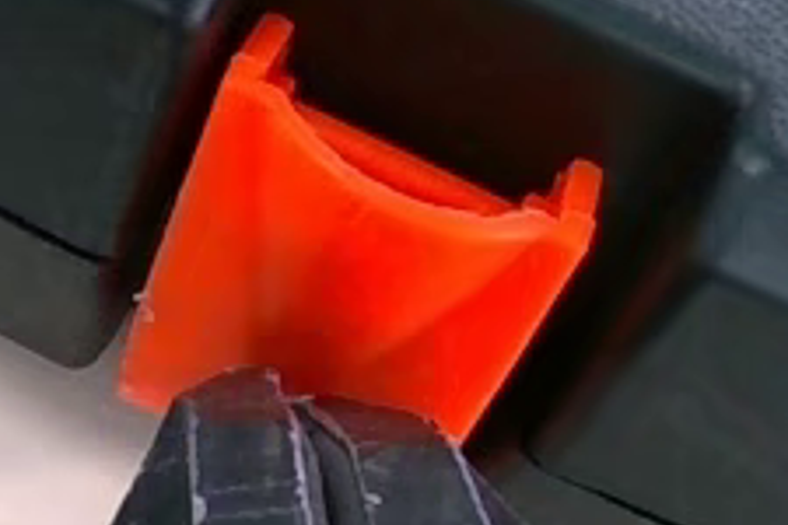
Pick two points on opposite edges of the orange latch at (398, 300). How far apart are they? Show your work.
Real span: about 2.6 cm
Edge pixels: (177, 196), (519, 357)
Apparent span = sqrt((519 - 177)^2 + (357 - 196)^2) = 378 px
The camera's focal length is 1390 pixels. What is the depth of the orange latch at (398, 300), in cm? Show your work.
Depth = focal length * real span / apparent span = 1390 * 2.6 / 378 = 9.6 cm
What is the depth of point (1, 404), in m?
0.137
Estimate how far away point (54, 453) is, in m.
0.135
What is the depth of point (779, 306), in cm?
8.7
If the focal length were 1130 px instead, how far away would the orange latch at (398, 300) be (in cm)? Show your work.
Depth = focal length * real span / apparent span = 1130 * 2.6 / 378 = 7.8 cm
